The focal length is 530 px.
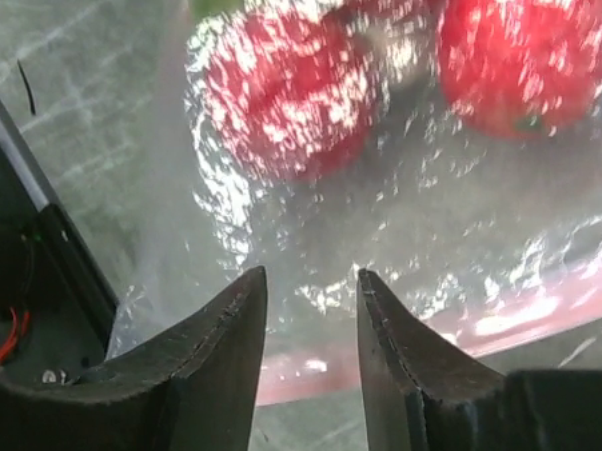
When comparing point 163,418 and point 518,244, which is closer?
point 163,418

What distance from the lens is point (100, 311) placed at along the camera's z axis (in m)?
0.327

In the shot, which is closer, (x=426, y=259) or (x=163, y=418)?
(x=163, y=418)

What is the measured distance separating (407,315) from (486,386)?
36 millimetres

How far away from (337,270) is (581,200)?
120 millimetres

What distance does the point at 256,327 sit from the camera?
14.4 centimetres

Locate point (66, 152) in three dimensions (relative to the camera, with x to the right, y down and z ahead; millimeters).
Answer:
(-157, -49, 358)

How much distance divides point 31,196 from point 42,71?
3.58 inches

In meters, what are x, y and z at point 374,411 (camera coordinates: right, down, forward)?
(0.015, 0.038, 0.108)

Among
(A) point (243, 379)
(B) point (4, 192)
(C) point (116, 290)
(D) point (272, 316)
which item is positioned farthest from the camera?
(B) point (4, 192)

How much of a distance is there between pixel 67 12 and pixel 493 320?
349 millimetres

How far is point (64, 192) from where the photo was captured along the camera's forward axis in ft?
1.161

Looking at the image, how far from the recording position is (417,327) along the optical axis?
0.327 ft

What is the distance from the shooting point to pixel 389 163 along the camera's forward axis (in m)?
0.265

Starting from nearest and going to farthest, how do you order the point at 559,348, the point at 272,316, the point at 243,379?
the point at 243,379 < the point at 559,348 < the point at 272,316

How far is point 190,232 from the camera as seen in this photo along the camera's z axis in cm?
31.0

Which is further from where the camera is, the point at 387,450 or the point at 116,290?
the point at 116,290

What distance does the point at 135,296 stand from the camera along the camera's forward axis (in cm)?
32.1

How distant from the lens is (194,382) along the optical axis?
0.267 feet

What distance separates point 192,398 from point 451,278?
0.188 meters

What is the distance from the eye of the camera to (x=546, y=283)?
0.232 meters

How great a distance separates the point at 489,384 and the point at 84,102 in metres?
0.350

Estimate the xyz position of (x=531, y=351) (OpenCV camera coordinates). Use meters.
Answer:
(0.105, 0.057, 0.233)
